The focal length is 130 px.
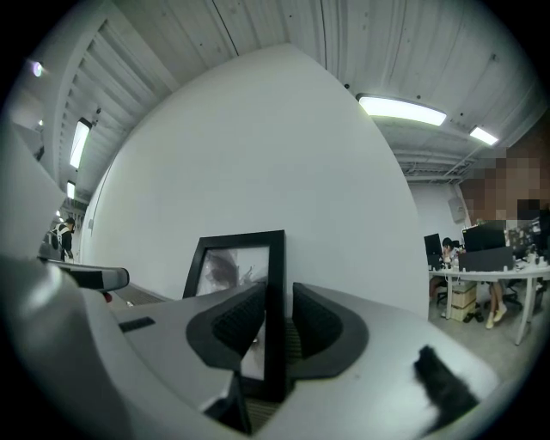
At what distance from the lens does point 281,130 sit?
7.46 inches

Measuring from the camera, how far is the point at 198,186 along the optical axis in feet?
0.637

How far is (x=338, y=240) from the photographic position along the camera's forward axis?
0.129 meters

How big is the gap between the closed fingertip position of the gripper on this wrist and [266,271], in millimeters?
12

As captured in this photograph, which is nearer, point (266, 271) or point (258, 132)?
point (266, 271)

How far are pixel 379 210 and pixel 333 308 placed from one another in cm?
12.3

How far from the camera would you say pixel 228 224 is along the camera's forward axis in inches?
6.37

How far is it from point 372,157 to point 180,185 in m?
0.325

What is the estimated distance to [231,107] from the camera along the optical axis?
9.89 inches

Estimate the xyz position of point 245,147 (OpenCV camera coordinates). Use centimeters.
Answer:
(-5.4, -12.0, 19.5)

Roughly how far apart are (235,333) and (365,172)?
0.670ft

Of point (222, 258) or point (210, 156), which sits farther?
point (210, 156)

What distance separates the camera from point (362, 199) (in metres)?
0.134

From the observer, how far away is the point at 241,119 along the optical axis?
0.730 feet

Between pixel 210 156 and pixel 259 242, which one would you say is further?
pixel 210 156

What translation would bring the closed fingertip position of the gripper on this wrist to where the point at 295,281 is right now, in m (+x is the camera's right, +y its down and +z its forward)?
(0.025, 0.011, 0.020)

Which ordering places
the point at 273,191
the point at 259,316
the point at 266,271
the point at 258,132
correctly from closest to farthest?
the point at 259,316
the point at 266,271
the point at 273,191
the point at 258,132

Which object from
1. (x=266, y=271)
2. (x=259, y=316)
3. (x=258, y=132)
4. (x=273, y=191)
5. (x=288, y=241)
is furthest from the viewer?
(x=258, y=132)

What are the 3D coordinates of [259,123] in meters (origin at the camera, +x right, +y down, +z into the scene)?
(-0.033, -0.179, 0.206)

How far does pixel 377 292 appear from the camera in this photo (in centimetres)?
10.4

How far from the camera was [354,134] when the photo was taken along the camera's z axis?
6.31 inches

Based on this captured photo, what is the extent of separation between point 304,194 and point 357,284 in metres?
0.115

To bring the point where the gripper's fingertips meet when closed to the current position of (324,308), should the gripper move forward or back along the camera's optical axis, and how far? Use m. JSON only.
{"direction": "back", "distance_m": 0.041}

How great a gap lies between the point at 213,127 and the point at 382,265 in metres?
0.386

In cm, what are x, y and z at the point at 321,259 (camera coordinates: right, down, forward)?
(4.5, 4.2, 12.7)

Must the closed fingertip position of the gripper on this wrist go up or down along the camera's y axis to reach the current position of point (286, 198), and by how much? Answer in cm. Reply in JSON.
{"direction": "up", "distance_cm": 7.8}

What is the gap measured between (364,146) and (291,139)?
10.9 centimetres
